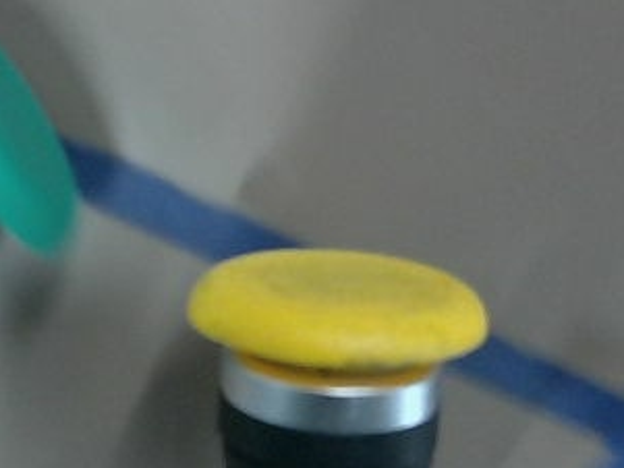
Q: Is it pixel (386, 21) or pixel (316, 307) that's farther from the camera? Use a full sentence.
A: Between pixel (386, 21) and pixel (316, 307), the one lying at greater depth is pixel (386, 21).
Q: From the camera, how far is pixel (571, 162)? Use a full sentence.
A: By my estimate, pixel (571, 162) is 18.9 cm from the camera.
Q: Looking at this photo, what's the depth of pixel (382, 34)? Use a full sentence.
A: The camera's distance to pixel (382, 34) comes out to 17.8 cm.
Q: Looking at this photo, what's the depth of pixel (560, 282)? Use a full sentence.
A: From the lens, pixel (560, 282) is about 19.4 cm away.
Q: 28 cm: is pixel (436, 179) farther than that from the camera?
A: Nope.
